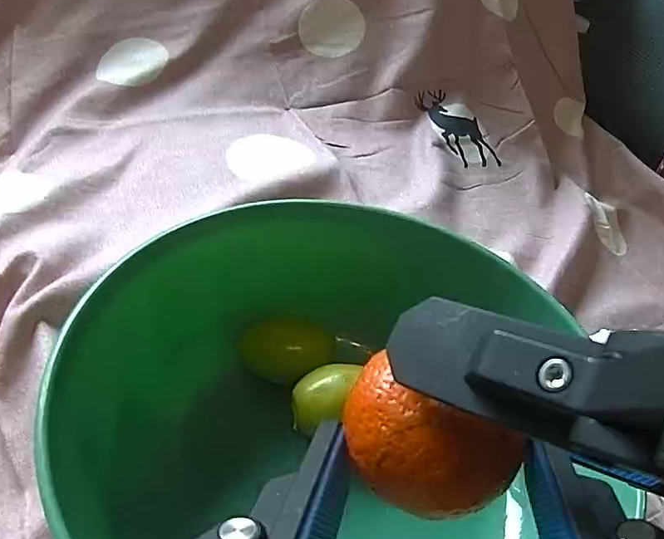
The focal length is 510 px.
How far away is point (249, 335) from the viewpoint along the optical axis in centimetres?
23.4

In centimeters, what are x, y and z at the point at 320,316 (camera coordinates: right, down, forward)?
(-0.6, 2.3, 24.5)

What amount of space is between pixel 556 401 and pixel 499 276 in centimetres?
15.7

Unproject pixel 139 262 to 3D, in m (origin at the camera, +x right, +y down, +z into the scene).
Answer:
(-0.073, -0.004, 0.183)

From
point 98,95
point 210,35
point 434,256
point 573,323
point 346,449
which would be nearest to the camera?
point 346,449

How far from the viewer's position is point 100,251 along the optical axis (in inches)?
10.57

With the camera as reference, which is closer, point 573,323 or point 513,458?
point 513,458

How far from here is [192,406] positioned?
216 millimetres

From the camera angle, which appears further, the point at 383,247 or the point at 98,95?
the point at 98,95

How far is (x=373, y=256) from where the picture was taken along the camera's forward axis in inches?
9.24

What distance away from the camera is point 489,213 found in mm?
399

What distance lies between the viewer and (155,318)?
7.79 inches

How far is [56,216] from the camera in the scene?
0.921 ft

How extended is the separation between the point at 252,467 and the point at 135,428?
0.053m

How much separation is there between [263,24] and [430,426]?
46.7cm

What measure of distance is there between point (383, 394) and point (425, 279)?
0.448ft

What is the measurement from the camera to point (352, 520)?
19.3 cm

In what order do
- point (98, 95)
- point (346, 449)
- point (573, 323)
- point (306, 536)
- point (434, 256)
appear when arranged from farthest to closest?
point (98, 95) → point (434, 256) → point (573, 323) → point (346, 449) → point (306, 536)

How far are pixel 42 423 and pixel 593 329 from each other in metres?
0.325

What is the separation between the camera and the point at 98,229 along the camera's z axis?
28.8 centimetres

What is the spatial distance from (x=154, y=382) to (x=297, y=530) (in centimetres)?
14.6

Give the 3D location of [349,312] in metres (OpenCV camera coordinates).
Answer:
(0.008, 0.021, 0.245)
